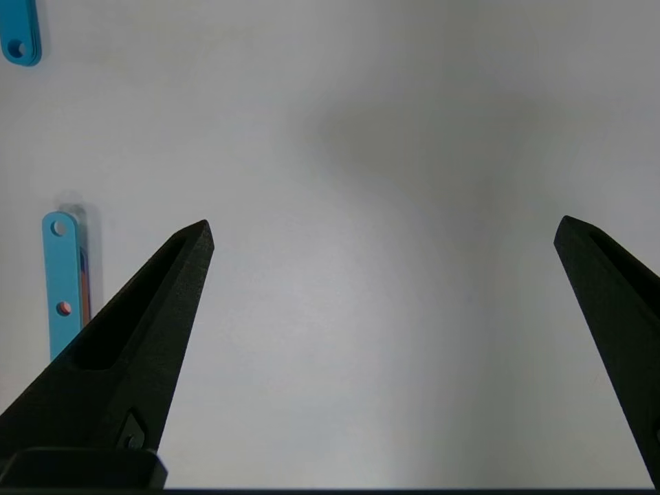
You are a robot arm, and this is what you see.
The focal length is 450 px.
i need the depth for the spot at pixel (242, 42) Roughly 10.1 in.
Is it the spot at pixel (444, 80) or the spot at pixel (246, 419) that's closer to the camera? The spot at pixel (444, 80) is nearer.
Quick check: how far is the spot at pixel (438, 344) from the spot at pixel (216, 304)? Best guess: 5.5 in.
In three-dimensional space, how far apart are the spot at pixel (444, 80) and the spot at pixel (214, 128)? roughly 5.3 in
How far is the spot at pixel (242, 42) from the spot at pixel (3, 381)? Close to 10.6 in.
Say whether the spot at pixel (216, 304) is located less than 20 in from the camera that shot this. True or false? True
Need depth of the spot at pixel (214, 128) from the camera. It's about 10.5 in away.
